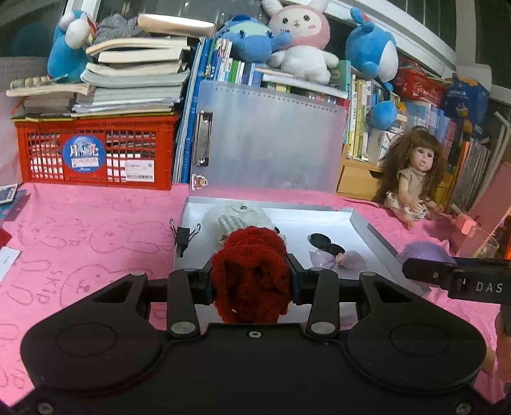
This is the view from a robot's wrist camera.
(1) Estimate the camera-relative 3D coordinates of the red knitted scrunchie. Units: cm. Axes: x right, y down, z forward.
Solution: [-0.2, 3.4, 11.1]
